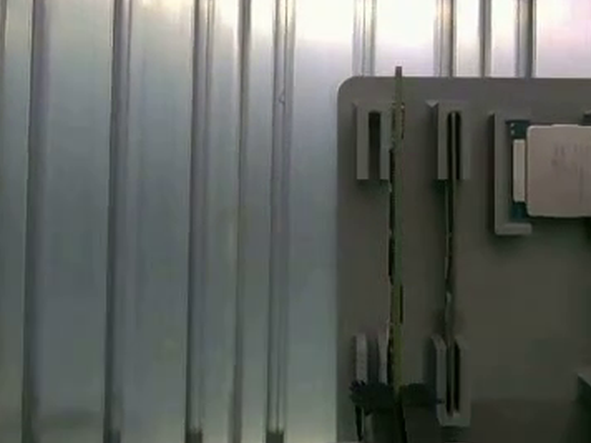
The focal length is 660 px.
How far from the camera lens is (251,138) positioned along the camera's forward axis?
32.3cm

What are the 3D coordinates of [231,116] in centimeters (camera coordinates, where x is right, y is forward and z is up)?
(-3.1, 32.3, 5.2)

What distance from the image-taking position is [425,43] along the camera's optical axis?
313 mm

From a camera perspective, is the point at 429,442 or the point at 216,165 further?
the point at 216,165

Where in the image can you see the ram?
(400, 236)

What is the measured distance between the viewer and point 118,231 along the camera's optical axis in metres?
0.331

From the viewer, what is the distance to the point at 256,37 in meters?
0.320

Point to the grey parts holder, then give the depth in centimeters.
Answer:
(550, 317), 31.0 centimeters

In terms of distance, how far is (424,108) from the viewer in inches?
12.14

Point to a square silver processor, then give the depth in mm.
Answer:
(568, 168), 291 mm

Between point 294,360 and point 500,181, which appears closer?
point 500,181

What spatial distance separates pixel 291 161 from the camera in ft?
1.051

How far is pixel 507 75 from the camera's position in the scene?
1.019ft

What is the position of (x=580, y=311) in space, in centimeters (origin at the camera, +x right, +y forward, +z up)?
(13.8, 30.9, -4.4)

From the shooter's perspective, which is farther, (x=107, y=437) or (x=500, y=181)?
(x=107, y=437)

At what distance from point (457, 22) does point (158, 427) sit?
247 millimetres

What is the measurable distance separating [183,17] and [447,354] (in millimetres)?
205

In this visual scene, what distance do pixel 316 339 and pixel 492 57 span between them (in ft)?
0.536

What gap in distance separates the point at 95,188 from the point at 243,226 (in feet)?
0.244

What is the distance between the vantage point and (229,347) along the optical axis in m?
0.331
